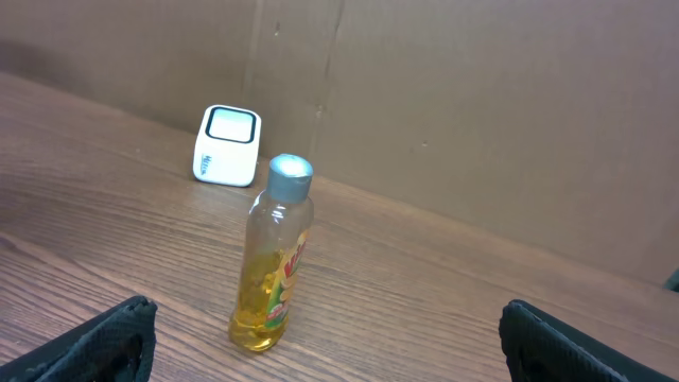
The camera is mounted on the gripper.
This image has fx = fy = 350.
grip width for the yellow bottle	40 mm.
